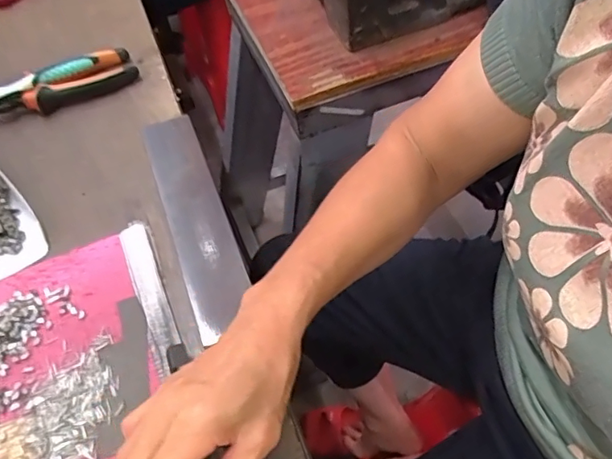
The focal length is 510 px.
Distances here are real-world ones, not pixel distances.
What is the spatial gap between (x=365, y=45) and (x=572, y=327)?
1.410 feet

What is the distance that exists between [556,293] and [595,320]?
0.03m

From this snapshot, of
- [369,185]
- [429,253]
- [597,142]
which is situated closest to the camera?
[597,142]

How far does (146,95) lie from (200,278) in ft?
0.77

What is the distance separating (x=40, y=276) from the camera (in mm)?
431

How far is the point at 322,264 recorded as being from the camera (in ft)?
1.14

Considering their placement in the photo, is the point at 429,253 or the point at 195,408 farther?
the point at 429,253

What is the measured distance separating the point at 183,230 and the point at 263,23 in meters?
0.35

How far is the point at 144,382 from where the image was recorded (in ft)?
1.23

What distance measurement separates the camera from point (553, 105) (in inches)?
11.47

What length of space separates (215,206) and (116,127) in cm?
16.3

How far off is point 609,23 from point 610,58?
0.055 ft

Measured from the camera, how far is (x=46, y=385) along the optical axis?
379mm

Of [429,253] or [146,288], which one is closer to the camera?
[146,288]

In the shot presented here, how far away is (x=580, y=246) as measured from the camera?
11.51 inches

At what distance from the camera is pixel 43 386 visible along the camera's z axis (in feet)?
1.24

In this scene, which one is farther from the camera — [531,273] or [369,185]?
[369,185]

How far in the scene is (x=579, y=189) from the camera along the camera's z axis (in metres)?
0.28

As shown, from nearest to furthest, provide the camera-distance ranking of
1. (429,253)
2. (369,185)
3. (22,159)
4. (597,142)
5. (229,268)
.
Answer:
(597,142)
(369,185)
(229,268)
(22,159)
(429,253)

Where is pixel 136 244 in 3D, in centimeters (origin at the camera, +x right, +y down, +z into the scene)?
(-14.2, 1.3, 44.0)

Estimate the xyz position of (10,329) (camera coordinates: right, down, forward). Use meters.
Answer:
(-0.223, 0.076, 0.400)

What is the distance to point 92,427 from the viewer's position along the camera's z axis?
359 millimetres

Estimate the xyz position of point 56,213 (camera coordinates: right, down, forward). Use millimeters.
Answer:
(-225, -14, 477)
